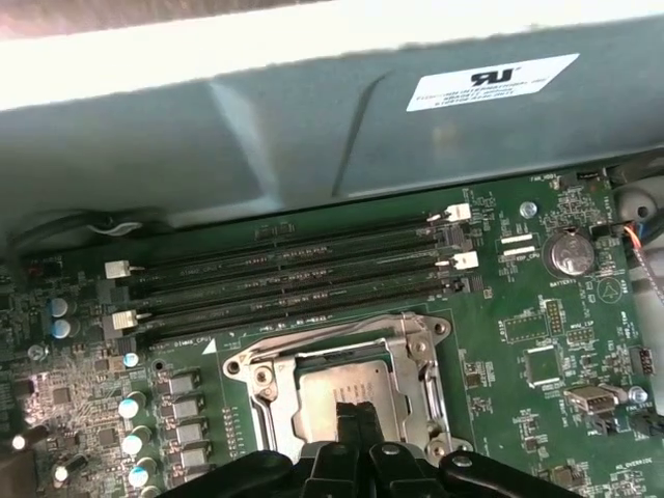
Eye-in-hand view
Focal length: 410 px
1. Where in the image can you see a grey case wall?
x=312, y=136
2. Where in the image can you see a coin battery?
x=568, y=252
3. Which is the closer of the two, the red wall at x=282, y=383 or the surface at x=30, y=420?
I'd need a view that shows the red wall, and this one doesn't.
4. Give a pixel on a thin silvery locking lever, and its distance along the optical axis in centimetres.
x=312, y=336, 18.1 centimetres
